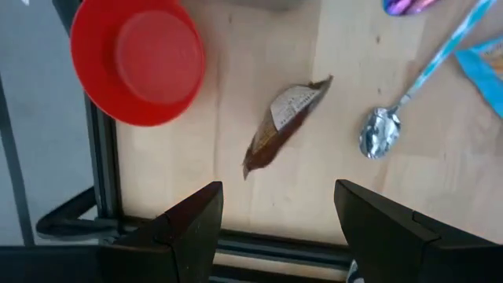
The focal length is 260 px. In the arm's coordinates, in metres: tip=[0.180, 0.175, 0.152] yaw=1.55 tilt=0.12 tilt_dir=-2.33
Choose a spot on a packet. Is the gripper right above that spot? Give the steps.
Packet: pixel (481, 59)
Going straight down, the gripper lands at: (278, 121)
Offset right in the picture: about 0.172 m
Offset up in the picture: about 0.061 m
Picture right, in the arm's axes = (cos(yaw), sin(yaw)) = (cos(1.55), sin(1.55)) = (0.021, 1.000)
Picture up, in the arm's axes = (-sin(yaw), cos(yaw)) = (-1.000, 0.021)
Move = offset right * picture right + offset up * picture up = 0.172 * (0.021, 1.000) + 0.061 * (-1.000, 0.021) = (-0.057, 0.173) m
Goal = tip + move = (0.180, 0.175) + (-0.057, 0.173) = (0.123, 0.348) m
Length of the move = sqrt((-0.057)^2 + 0.173^2) = 0.182 m
Lined up (within 0.02 m)? 0.182 >= 0.02, so no
